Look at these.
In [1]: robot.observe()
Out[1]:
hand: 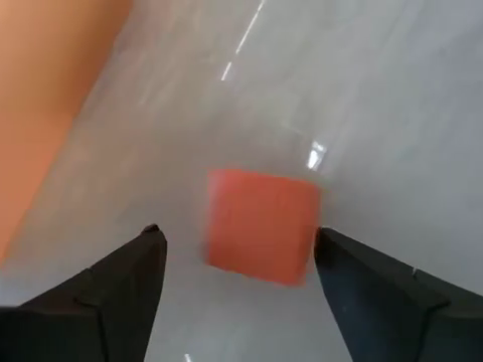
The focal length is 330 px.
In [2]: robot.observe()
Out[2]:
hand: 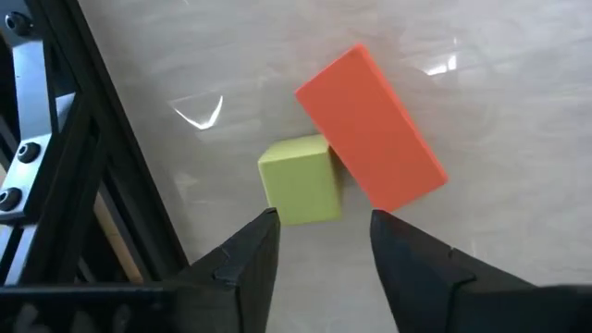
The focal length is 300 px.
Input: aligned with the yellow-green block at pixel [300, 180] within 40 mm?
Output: Yes.
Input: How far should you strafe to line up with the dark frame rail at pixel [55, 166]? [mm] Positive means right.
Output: -112
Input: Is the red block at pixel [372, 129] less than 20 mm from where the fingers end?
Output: No.
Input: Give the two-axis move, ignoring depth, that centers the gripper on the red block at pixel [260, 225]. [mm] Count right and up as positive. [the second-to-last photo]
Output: (+6, +5)
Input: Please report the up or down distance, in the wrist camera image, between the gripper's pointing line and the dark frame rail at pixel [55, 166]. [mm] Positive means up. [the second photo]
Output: +14
